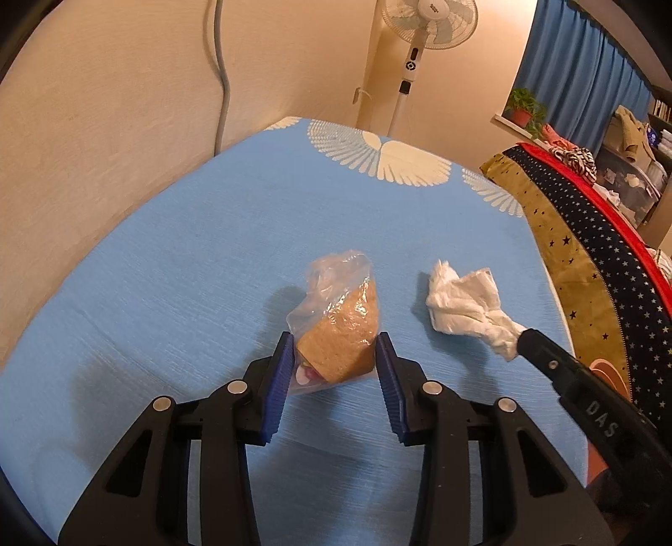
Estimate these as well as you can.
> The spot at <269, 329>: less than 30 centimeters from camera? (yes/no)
yes
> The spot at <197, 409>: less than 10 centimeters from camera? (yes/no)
yes
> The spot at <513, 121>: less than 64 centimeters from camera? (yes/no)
no
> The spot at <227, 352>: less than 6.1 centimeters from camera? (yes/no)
no
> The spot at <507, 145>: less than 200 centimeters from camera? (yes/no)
yes
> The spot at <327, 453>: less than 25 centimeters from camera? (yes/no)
yes
